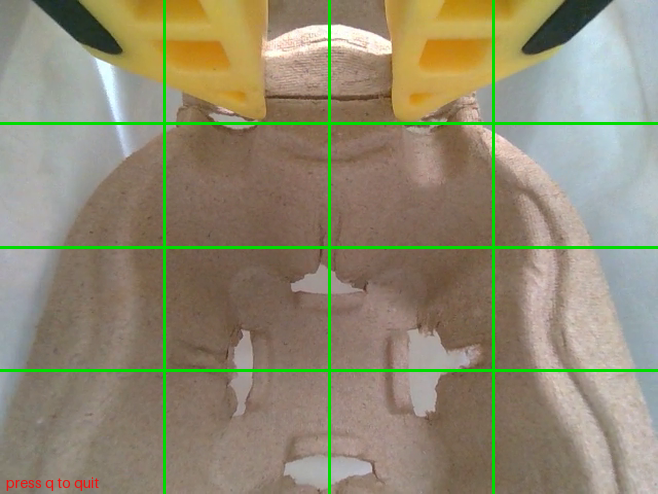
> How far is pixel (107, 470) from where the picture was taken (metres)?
The depth is 0.066 m.
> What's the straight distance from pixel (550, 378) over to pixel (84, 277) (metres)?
About 0.088 m.
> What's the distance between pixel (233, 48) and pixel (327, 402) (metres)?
I get 0.078 m.
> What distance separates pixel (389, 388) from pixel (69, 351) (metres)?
Roughly 0.069 m in a straight line.
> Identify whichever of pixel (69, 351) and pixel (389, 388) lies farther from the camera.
Looks like pixel (389, 388).
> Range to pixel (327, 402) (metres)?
The camera is 0.097 m from pixel (327, 402).
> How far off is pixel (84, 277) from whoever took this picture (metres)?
Depth: 0.075 m.
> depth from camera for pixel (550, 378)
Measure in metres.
About 0.073 m from the camera.
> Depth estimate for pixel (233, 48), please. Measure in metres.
Pixel (233, 48) sits about 0.062 m away.
